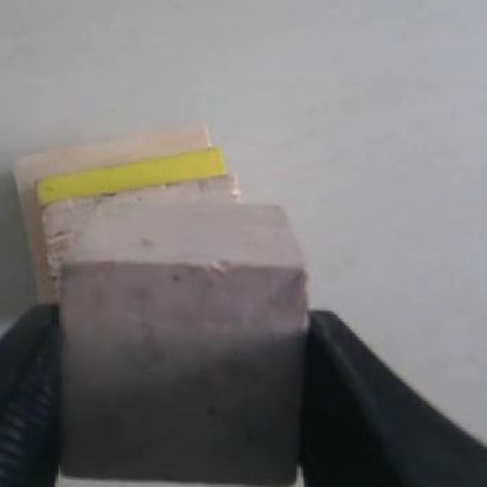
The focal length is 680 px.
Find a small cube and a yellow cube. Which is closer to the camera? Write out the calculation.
Small cube: pixel (185, 347), depth ≈ 10.5 cm
Yellow cube: pixel (131, 174), depth ≈ 22.0 cm
Comparison: 10.5 < 22.0
Closer: small cube
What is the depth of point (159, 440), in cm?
7.6
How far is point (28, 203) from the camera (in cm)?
27.3
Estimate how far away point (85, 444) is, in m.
0.075
